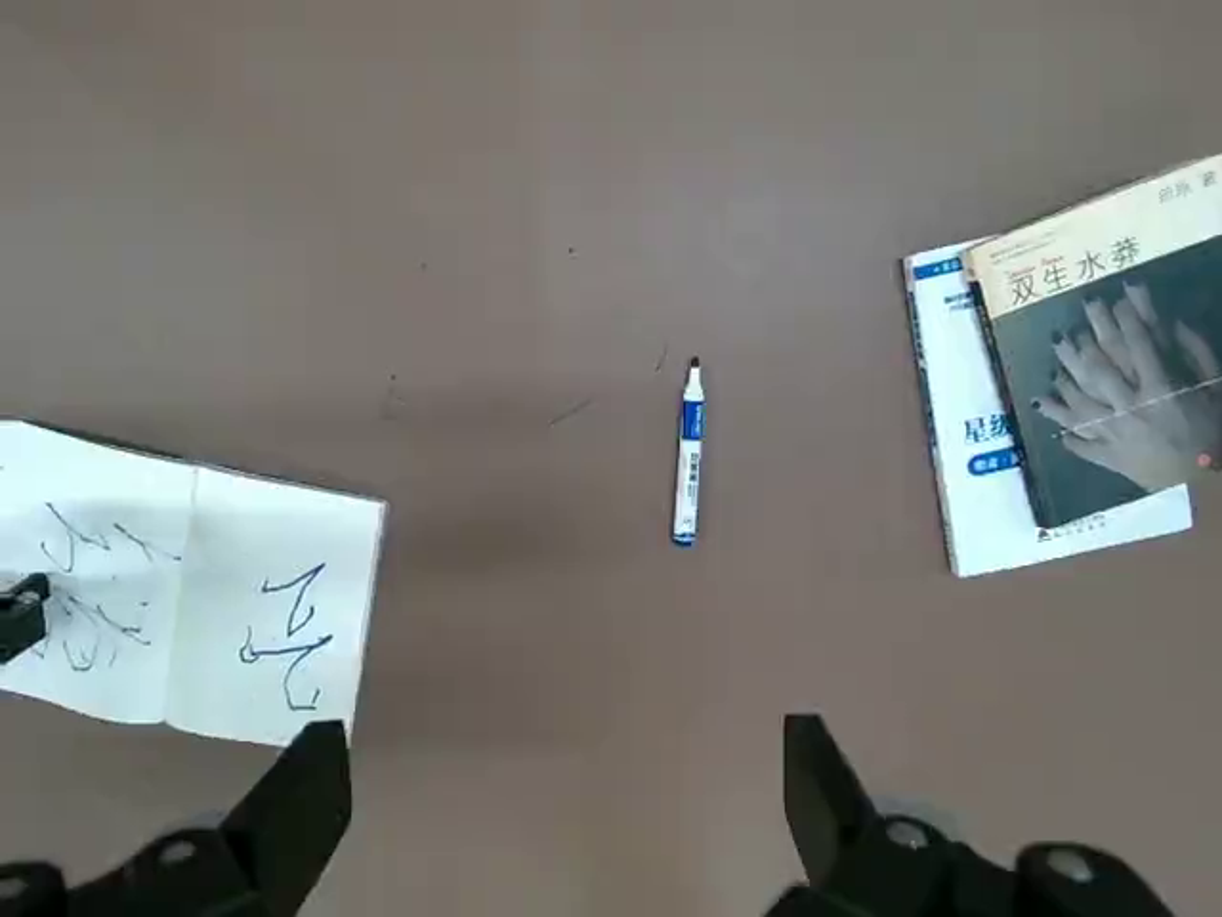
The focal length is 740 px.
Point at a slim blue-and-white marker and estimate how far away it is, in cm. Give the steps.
Pixel: (694, 396)
Endpoints: (683, 545), (697, 358)
Span in pixels = √((697 - 683)² + (545 - 358)²) = 188 px
True span ≈ 13.5 cm
Depth = focal length · true span / span in pixels = 740 · 13.5 / 188 = 53.1 cm
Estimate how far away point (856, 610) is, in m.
0.561
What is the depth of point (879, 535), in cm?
55.0
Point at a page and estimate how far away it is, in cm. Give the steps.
Pixel: (281, 554)
Endpoints: (181, 598), (365, 625)
Span in pixels = √((365 - 181)² + (625 - 598)²) = 186 px
True span ≈ 13.9 cm
Depth = focal length · true span / span in pixels = 740 · 13.9 / 186 = 55.3 cm
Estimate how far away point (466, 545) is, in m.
0.555
